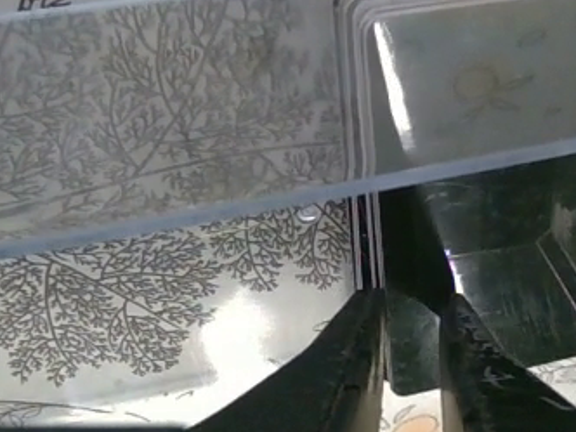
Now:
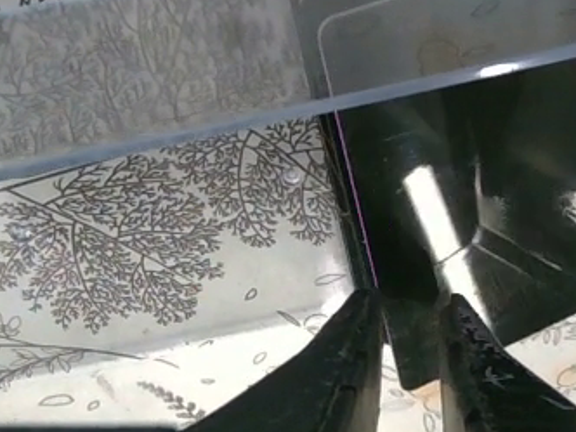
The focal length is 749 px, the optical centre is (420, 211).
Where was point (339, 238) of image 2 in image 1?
[346, 277]
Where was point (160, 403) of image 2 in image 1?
out of view
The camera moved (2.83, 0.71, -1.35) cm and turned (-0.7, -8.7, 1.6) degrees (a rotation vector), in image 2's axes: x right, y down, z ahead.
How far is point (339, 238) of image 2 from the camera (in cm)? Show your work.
Match in image 1: (346, 277)
Lens distortion: small
Without the rotation = (346, 277) rotated by (0.7, 8.7, -1.6) degrees = (462, 268)
Parallax in x = 462 - 339 = 123 px
Pixels from centre = 462 - 420 = 42 px
Depth = (focal length * move right - pixels from centre * move ahead) / parallax = (749 * 2.83 - 42 * (-1.35)) / 123 = (2119.67 - (-56.7)) / 123 = 2176.37 / 123 = 17.7 cm
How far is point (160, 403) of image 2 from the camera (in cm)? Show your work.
Match in image 1: out of view, so can't triangulate
Depth ≈ 20.3 cm
